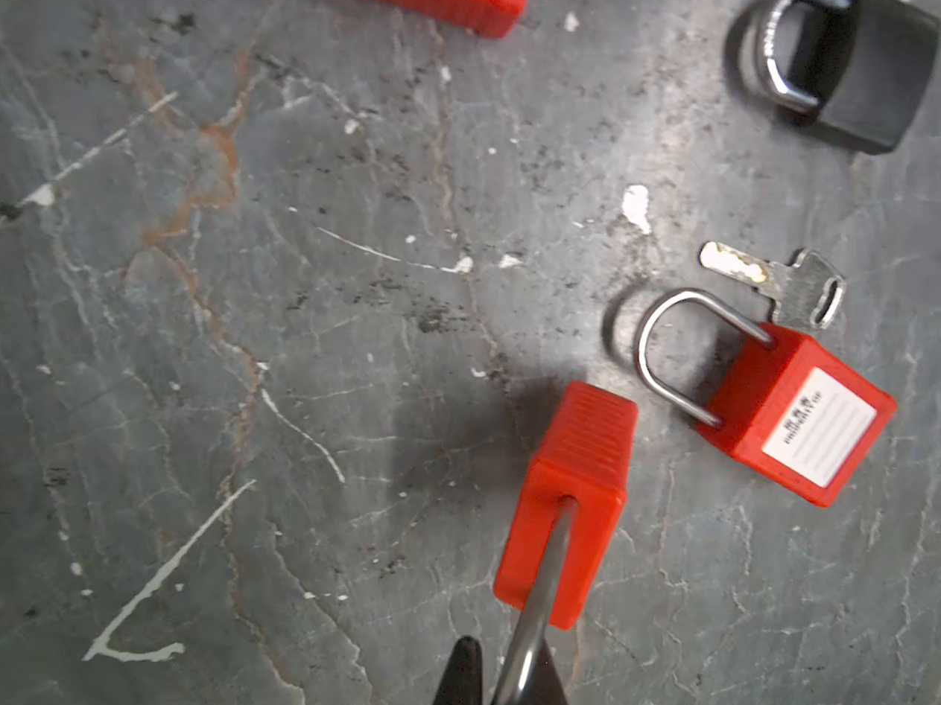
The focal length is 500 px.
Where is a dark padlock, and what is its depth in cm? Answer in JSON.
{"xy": [850, 87], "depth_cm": 12.9}
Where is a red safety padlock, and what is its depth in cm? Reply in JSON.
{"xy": [795, 416], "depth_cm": 14.7}
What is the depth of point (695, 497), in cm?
17.4
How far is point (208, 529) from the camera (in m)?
0.140
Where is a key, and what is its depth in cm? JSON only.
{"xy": [805, 286], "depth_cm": 15.8}
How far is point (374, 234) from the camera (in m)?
0.127
